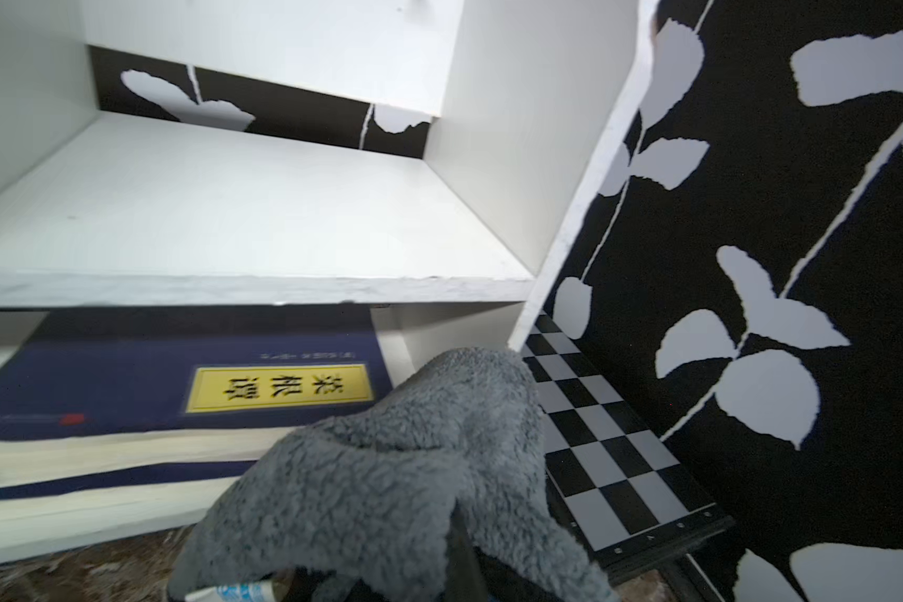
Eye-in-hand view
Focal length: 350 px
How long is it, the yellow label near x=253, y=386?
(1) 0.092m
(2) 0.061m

(1) 0.092m

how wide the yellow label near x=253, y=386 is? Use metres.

0.023m

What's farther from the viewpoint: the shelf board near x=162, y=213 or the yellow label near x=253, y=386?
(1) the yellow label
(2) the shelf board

(1) the yellow label

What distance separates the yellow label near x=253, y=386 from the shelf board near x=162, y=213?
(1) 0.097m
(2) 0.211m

(1) 0.097m

